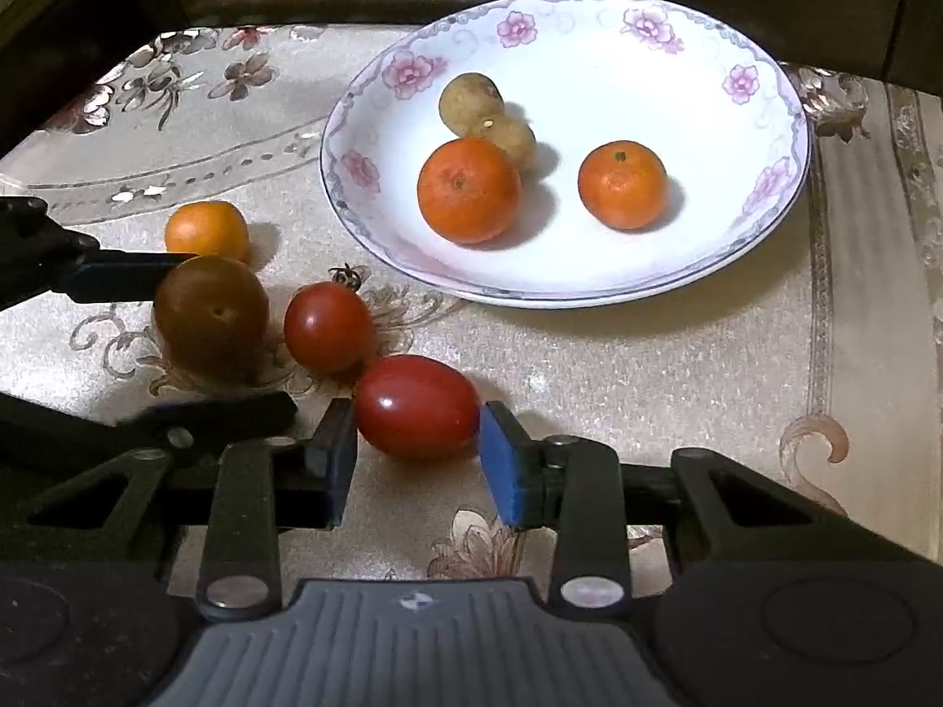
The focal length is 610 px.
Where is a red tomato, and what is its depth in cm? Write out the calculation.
Position in the image: (418, 409)
Endpoints: (416, 355), (416, 458)
Apparent size = 458 - 355 = 103 px
True size: about 2.5 cm
Distance from the camera = focal length * true size / apparent size = 610 * 2.5 / 103 = 14.8 cm
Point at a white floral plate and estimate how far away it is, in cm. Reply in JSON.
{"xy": [590, 68], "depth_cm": 25.6}
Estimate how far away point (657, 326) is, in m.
0.181
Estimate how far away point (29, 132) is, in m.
0.360
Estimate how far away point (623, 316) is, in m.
0.187
